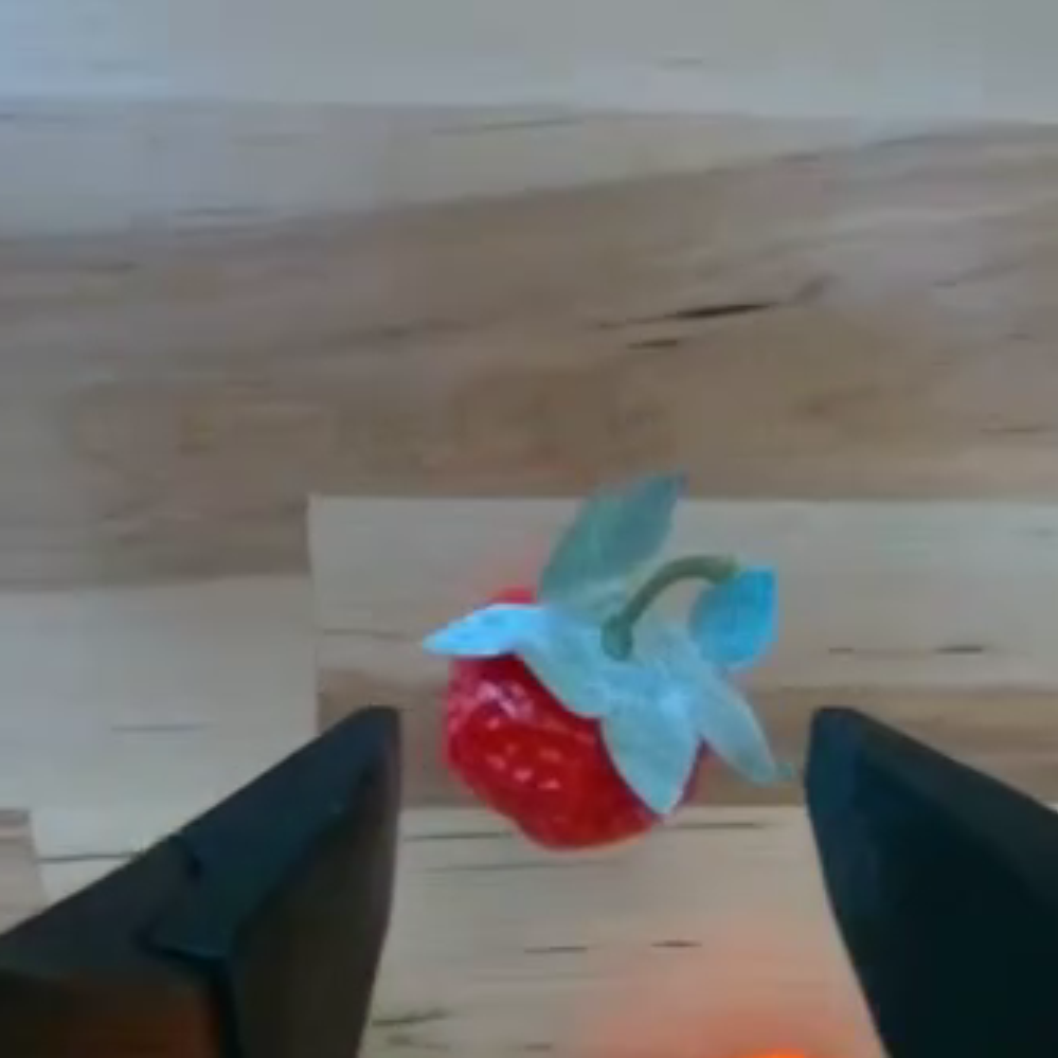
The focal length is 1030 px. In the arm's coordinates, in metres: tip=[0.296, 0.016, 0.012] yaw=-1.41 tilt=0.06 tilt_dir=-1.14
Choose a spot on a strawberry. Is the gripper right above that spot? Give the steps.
Strawberry: at (573, 706)
Where the gripper would land: (627, 761)
Gap right in the picture ≈ -0.006 m
Gap up in the picture ≈ 0.007 m
Picture right, in the arm's axes = (cos(yaw), sin(yaw)) = (cos(-1.41), sin(-1.41)) = (0.160, -0.987)
Picture up, in the arm's axes = (-sin(yaw), cos(yaw)) = (0.987, 0.160)
Move = gap right × picture right + gap up × picture up = -0.006 × (0.160, -0.987) + 0.007 × (0.987, 0.160) = (0.006, 0.007) m
Goal = tip + move = (0.296, 0.016) + (0.006, 0.007) = (0.302, 0.023) m
Length of the move = √(0.006² + 0.007²) = 0.009 m
Lined up (within 0.02 m)? 0.009 < 0.02, so yes
